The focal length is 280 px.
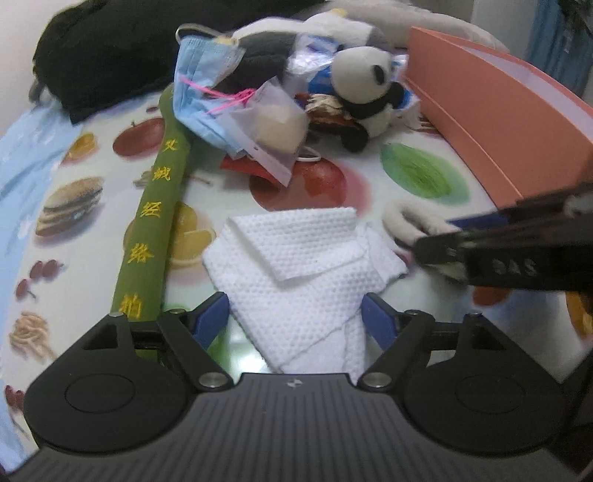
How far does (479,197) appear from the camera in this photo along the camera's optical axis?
0.772ft

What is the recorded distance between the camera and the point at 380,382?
0.194 ft

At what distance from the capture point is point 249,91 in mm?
248

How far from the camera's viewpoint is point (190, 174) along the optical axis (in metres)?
0.249

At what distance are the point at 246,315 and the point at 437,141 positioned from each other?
0.301m

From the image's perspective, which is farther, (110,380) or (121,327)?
(121,327)

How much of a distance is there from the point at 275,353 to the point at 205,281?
0.231 ft

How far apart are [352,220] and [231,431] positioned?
14.4 cm

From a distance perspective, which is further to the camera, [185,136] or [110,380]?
[185,136]

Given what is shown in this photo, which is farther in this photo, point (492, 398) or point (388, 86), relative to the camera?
point (388, 86)

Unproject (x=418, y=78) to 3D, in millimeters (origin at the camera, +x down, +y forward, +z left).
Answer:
(-233, 339, -183)

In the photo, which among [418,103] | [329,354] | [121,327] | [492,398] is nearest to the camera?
[492,398]

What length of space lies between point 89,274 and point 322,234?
183 mm

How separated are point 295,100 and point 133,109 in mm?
274

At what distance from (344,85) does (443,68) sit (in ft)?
0.564

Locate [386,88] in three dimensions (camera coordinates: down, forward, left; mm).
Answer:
(-132, 217, -82)

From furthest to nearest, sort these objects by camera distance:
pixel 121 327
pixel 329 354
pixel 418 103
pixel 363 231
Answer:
pixel 418 103, pixel 363 231, pixel 329 354, pixel 121 327

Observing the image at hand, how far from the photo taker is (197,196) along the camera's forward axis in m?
0.230

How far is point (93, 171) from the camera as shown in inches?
10.26

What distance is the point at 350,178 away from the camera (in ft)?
0.810

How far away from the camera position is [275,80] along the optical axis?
25.8cm

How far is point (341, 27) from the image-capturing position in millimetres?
316

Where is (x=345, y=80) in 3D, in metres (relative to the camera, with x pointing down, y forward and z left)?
(-0.136, 0.216, -0.043)
